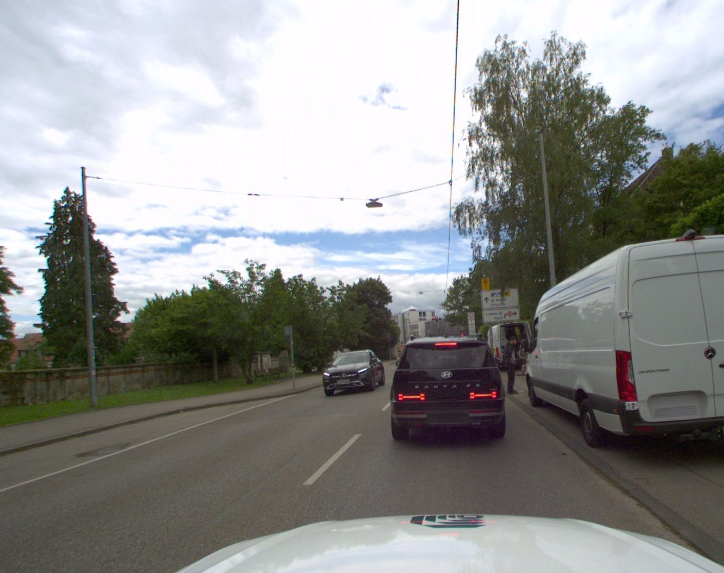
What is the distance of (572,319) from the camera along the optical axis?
6.46 meters

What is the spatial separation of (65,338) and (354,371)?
143 ft

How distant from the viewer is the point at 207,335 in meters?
27.0

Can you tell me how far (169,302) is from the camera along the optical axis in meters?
33.0

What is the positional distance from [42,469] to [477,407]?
7.27 meters

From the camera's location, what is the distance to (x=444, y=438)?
6.50m

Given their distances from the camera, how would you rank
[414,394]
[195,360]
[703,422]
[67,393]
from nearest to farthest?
[703,422] → [414,394] → [67,393] → [195,360]

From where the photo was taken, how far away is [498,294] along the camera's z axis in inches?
917

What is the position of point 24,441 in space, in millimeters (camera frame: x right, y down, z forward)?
(-7167, 3392, 10863)

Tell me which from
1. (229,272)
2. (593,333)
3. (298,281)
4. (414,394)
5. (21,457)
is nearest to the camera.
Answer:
(593,333)

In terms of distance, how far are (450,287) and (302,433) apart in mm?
57522

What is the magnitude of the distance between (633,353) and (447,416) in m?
2.89

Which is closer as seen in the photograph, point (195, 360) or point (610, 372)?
point (610, 372)

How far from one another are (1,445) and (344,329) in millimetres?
27623

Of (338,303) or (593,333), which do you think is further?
(338,303)

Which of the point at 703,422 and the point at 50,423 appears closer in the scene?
the point at 703,422

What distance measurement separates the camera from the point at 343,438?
755 cm

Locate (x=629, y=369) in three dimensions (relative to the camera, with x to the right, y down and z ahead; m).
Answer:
(3.04, 0.89, 4.56)

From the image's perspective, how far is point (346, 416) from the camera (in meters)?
10.1

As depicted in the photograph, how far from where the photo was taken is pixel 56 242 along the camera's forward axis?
172 ft

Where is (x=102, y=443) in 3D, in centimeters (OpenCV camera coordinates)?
(-539, 334, 1034)

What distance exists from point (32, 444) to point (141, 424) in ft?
9.41

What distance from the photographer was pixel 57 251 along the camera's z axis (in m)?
51.9
